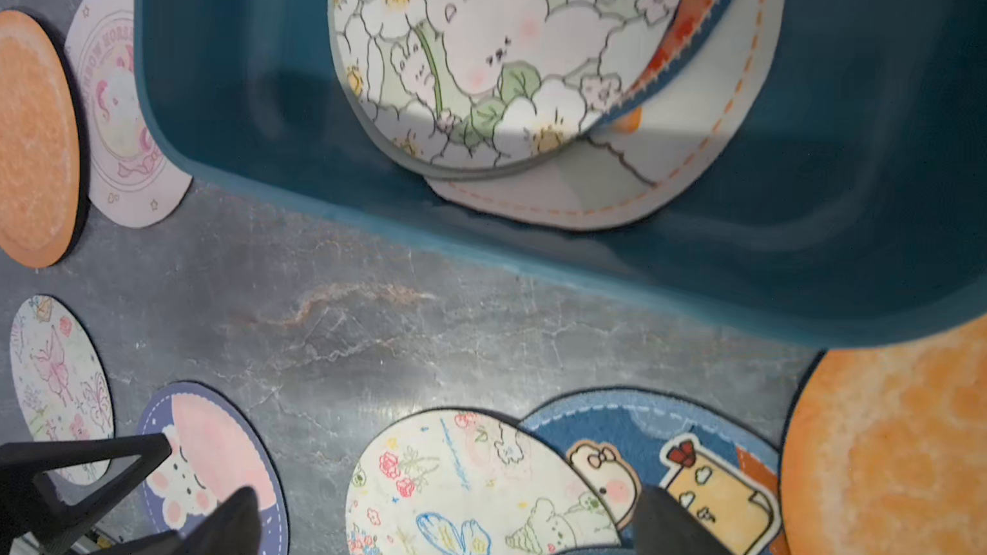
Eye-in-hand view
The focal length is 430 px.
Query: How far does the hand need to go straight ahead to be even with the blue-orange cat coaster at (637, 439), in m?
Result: 0.096
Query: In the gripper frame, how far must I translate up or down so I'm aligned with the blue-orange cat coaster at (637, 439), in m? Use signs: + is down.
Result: 0.076
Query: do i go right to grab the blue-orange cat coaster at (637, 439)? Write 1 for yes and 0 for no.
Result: 1
